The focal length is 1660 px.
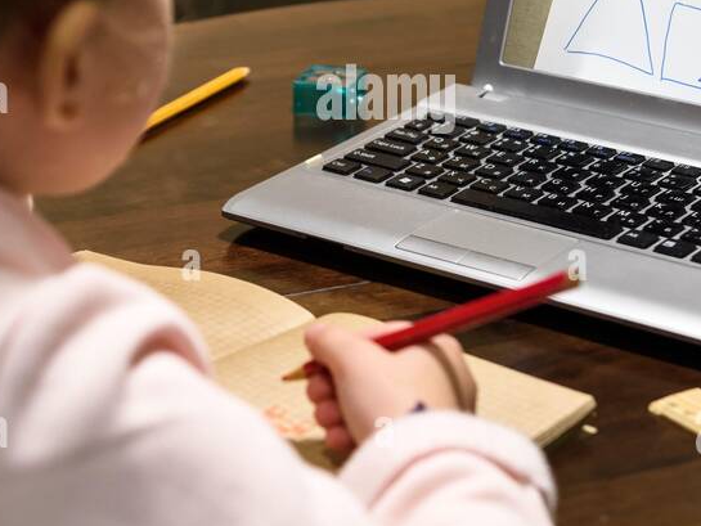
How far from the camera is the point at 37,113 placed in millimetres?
624

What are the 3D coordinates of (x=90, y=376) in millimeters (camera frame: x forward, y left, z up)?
(556, 86, -37)

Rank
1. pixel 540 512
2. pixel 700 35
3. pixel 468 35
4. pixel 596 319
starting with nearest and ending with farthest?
pixel 540 512
pixel 596 319
pixel 700 35
pixel 468 35

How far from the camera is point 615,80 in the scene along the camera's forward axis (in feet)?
3.82

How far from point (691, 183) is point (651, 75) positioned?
0.12m

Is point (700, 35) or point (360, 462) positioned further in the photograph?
point (700, 35)

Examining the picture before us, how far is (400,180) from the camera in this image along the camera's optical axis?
1.08 meters

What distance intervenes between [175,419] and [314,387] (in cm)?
22

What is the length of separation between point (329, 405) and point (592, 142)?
416 millimetres

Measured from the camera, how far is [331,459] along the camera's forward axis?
0.78 meters

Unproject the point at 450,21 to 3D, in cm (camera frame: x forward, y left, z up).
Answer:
(152, -9, 22)

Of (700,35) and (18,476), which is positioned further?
(700,35)

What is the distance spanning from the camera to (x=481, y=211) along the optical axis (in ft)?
3.39

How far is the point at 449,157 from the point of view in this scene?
3.65ft

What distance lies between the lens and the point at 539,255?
98 cm

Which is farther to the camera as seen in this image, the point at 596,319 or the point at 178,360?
the point at 596,319

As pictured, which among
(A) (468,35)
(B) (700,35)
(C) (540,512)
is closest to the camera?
(C) (540,512)

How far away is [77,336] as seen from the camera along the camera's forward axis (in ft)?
1.87

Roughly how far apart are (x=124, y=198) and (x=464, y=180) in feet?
0.75

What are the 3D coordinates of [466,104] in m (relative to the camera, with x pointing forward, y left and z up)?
(1.20, -0.08, 0.11)

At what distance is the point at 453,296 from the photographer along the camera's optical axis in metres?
0.98

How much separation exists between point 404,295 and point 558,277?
17cm

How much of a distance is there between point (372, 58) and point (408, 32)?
0.09 m
